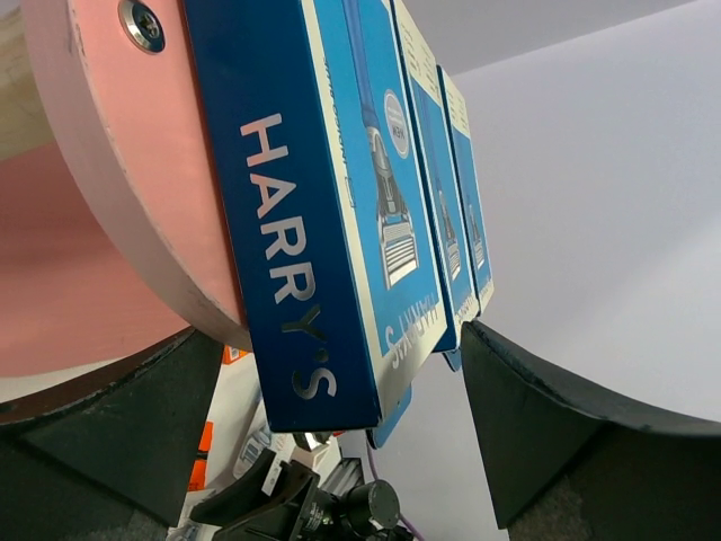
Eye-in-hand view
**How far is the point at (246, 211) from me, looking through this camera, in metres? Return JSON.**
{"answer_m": 0.120}

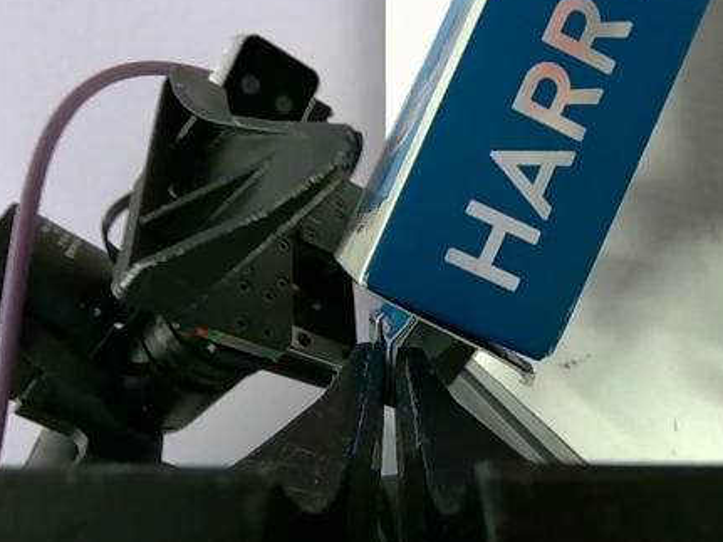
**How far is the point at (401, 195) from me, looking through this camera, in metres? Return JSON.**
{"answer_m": 0.107}

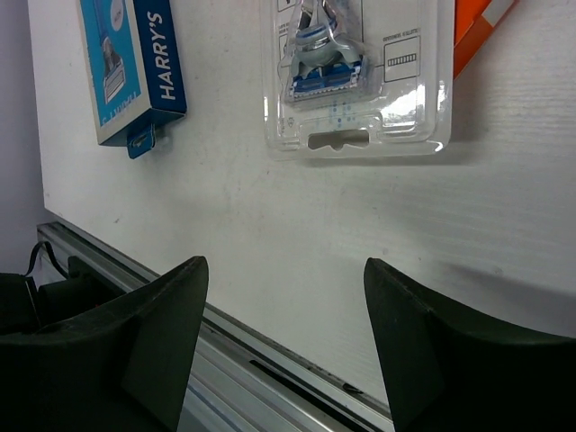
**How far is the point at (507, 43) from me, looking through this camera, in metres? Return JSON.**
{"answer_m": 0.142}

